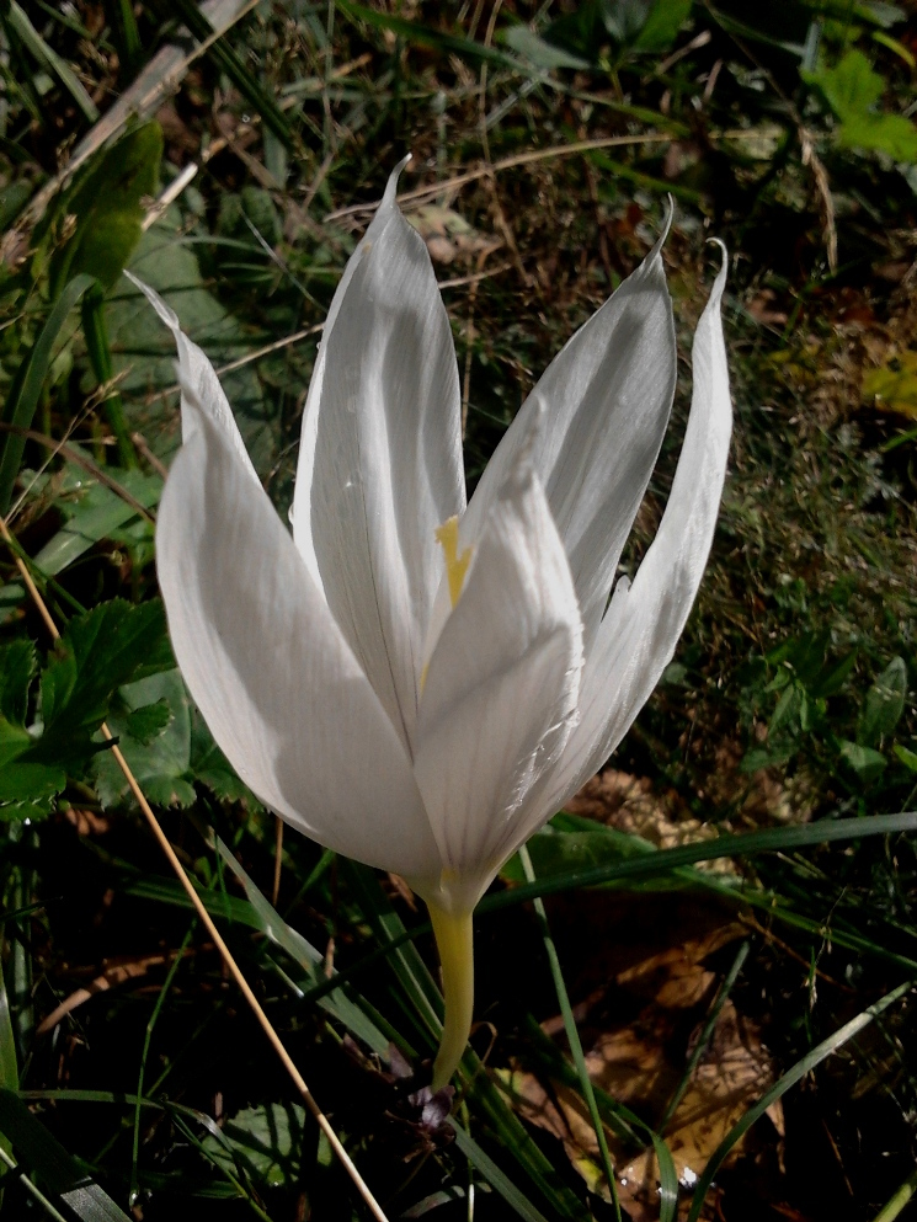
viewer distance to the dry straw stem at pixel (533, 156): 202 millimetres
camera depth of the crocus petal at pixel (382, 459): 118 millimetres
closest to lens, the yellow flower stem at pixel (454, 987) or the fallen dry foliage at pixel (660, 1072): the yellow flower stem
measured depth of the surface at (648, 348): 116 millimetres
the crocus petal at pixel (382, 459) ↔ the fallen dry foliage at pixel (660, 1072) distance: 70 millimetres
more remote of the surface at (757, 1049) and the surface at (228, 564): the surface at (757, 1049)
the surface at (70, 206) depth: 166 millimetres
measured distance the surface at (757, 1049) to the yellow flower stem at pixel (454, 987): 49 millimetres
